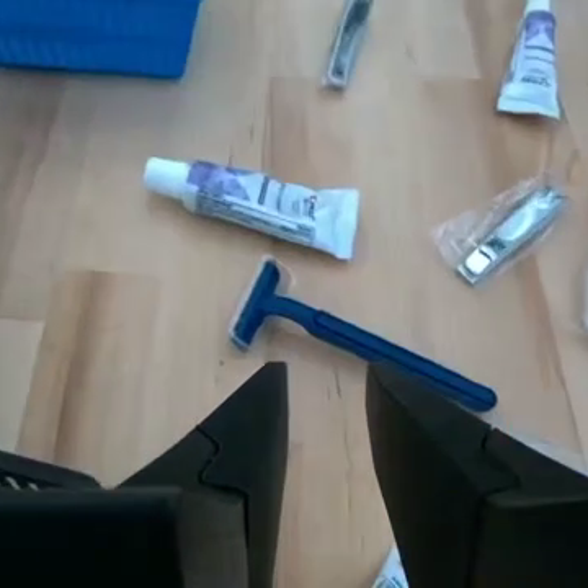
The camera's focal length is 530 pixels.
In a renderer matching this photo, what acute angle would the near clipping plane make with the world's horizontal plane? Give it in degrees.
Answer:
roughly 29°
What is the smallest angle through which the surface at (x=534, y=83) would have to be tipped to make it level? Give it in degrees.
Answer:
roughly 16°
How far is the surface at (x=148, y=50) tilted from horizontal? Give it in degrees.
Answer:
roughly 85°
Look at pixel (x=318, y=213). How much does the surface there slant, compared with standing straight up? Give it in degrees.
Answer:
roughly 83°
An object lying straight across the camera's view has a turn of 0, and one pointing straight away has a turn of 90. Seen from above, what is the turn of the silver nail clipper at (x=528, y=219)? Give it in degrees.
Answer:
roughly 42°
